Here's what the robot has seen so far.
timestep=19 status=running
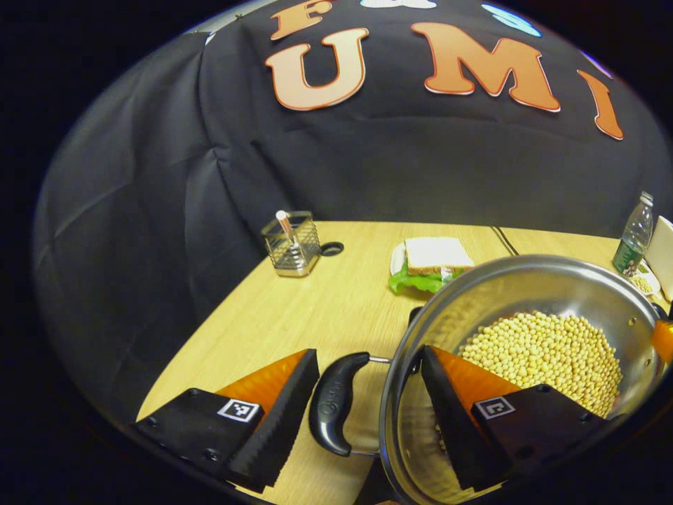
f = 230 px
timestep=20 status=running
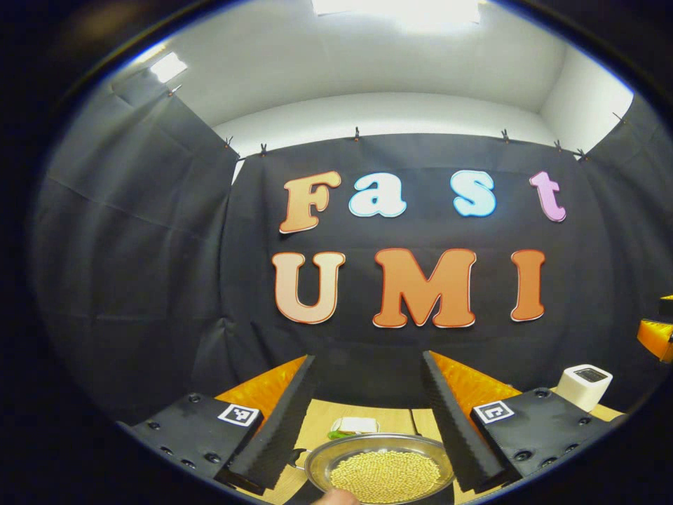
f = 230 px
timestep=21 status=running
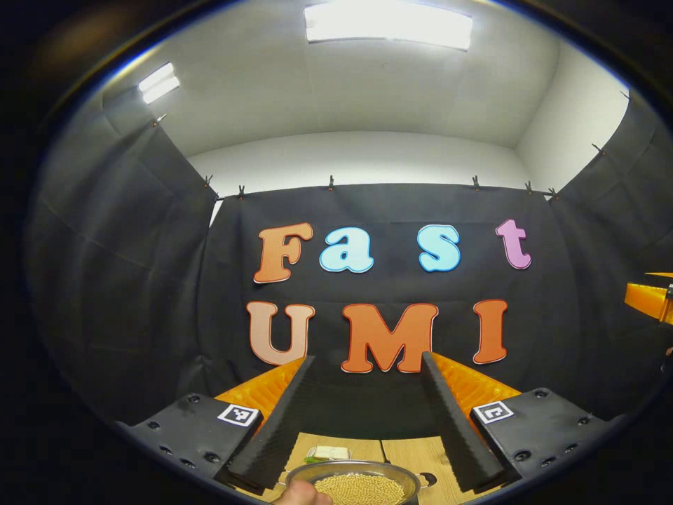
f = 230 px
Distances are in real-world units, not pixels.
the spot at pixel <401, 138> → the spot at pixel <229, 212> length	248.1 centimeters
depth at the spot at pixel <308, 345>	78.9 centimeters
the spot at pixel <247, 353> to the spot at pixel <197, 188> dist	108.4 centimeters
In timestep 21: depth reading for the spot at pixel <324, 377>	71.5 centimeters
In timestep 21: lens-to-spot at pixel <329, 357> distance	75.0 centimeters
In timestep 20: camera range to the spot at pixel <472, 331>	60.7 centimeters
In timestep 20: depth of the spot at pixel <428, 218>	79.5 centimeters
